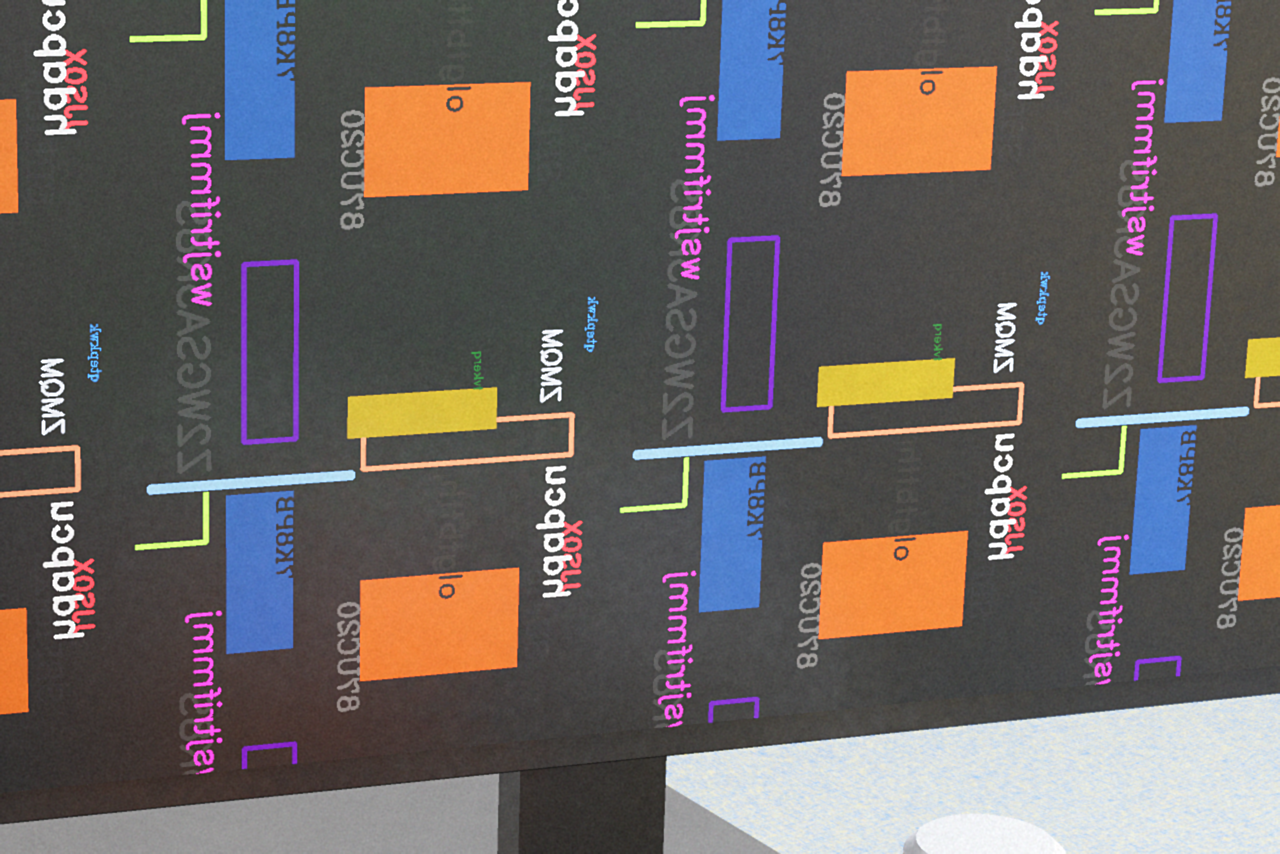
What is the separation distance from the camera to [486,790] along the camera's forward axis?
1476 millimetres

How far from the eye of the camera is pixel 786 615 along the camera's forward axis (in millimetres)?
1207

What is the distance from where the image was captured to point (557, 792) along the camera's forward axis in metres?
1.208

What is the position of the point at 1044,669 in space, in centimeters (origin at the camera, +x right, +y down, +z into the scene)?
(14.9, 8.9, 124.9)

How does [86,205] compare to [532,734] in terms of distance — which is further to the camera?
[532,734]

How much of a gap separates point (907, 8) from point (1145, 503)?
21.3cm

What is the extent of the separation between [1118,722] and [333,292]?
2.922m

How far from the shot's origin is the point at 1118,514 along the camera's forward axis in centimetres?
124.1

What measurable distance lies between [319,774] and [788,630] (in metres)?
0.175

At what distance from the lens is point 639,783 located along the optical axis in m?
1.218

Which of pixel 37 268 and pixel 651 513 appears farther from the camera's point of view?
pixel 651 513

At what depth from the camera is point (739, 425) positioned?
3.871ft

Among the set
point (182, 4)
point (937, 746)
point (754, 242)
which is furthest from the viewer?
point (937, 746)

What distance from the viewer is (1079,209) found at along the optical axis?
3.939 ft

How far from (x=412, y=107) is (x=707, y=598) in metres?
0.210

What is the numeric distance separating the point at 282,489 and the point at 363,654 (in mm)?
67

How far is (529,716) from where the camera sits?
1.185 m

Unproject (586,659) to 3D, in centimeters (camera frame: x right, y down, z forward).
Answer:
(-1.9, 8.1, 118.6)

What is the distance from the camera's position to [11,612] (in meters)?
1.111

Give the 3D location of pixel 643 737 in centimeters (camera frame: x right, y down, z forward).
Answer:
(0.1, 11.0, 120.2)

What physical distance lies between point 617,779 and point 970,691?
135 millimetres

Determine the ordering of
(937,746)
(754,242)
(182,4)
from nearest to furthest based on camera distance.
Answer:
(182,4), (754,242), (937,746)
